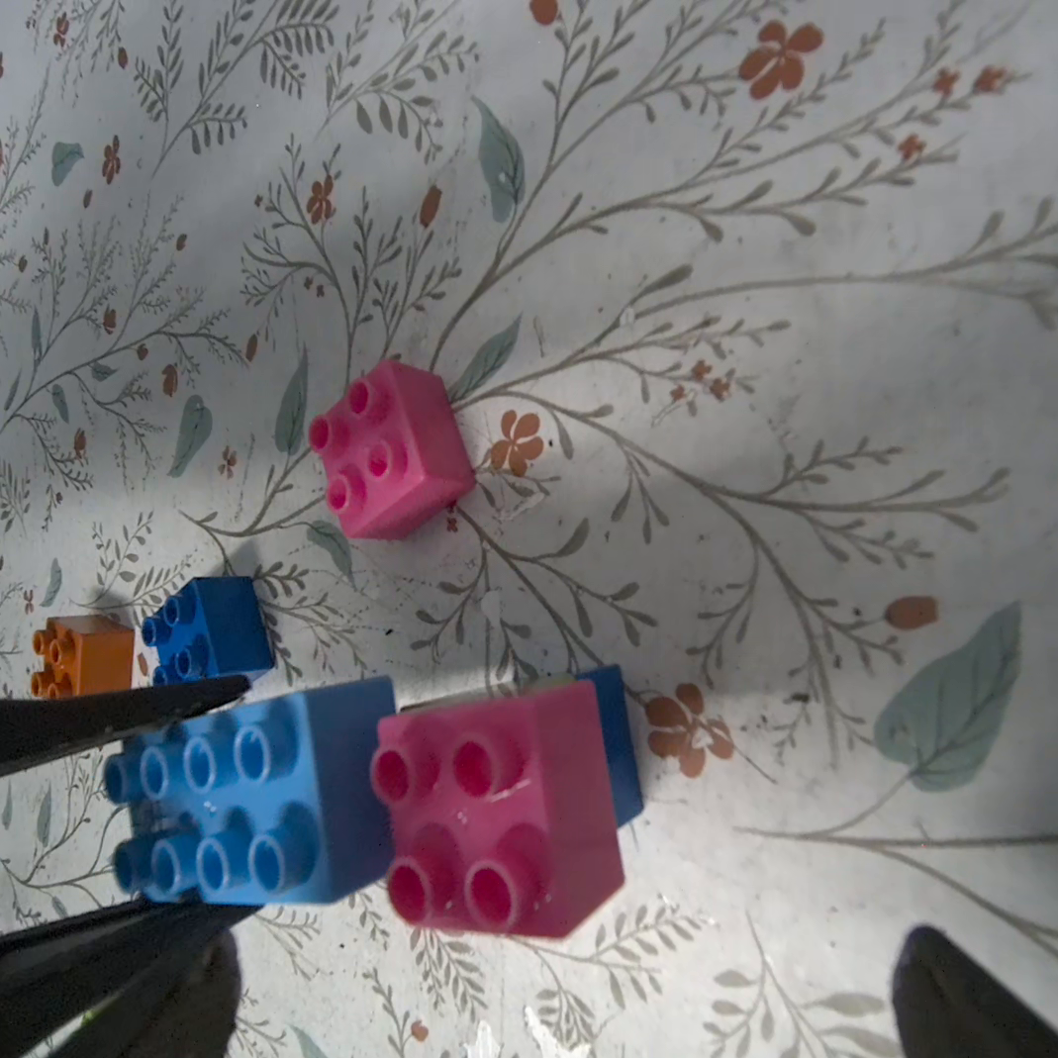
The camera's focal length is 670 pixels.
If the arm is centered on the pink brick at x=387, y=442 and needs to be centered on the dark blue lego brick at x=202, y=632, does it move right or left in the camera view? Left
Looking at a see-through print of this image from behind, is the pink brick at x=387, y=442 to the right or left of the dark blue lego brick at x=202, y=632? Left
